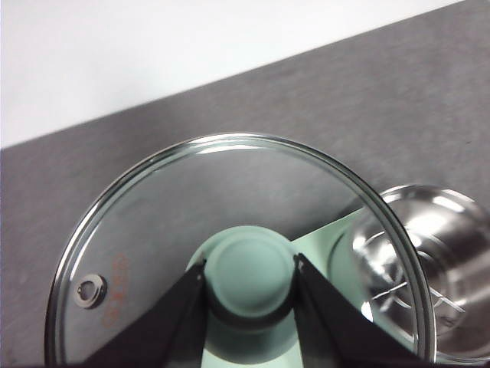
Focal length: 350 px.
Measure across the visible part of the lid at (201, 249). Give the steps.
Actual size: about 14.8 cm
Endpoints: (65, 249), (414, 249)
Size in pixels = 414 - 65 = 349 px
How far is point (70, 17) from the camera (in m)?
0.39
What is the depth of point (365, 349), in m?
0.07
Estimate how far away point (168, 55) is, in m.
0.50
